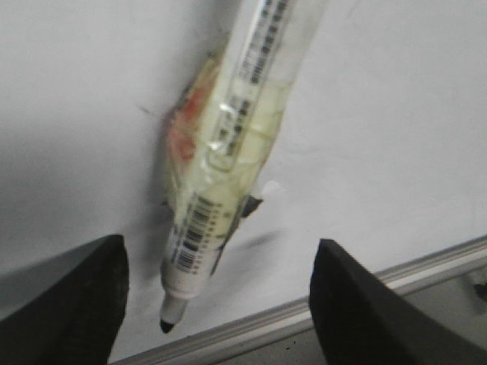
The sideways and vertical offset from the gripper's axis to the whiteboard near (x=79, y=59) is thirty-one millimetres to the left and fifty-nine millimetres up.
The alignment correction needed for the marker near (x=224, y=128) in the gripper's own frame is zero millimetres to the right and forty-six millimetres up.
